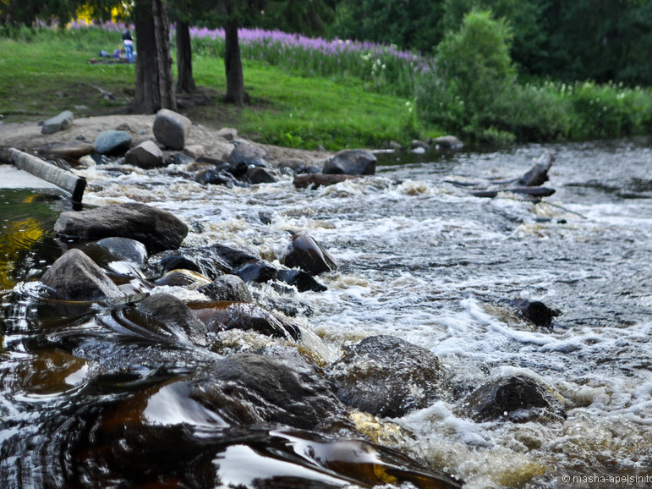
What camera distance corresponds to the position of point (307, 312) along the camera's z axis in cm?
457

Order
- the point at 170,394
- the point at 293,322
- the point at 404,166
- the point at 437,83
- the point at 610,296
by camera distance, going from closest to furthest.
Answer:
the point at 170,394, the point at 293,322, the point at 610,296, the point at 404,166, the point at 437,83

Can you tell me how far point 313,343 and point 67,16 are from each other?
40.0ft

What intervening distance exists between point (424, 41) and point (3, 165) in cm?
3381

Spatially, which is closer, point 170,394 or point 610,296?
point 170,394

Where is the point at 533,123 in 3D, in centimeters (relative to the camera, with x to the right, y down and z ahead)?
(728, -423, 2063)

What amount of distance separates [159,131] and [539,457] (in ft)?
37.7

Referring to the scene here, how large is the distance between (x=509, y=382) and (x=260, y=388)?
4.31 feet

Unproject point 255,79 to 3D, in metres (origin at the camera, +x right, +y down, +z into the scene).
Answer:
(-2.66, -6.27, 22.41)

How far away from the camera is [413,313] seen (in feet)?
15.2

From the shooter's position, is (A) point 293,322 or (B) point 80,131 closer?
(A) point 293,322

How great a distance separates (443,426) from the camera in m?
2.89

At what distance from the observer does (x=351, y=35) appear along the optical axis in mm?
42200

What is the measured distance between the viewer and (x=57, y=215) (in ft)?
21.1

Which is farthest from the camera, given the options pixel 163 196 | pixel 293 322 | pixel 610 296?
pixel 163 196

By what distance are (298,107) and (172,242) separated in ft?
43.9

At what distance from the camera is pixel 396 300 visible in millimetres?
4923

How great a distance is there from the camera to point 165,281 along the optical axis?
186 inches

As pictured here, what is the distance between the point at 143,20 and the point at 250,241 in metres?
9.86

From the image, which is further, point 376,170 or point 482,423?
point 376,170

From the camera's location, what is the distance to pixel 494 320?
4.47 m

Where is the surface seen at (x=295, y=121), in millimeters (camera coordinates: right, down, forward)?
(-851, -3446, 16527)

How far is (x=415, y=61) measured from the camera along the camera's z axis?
27.7 metres
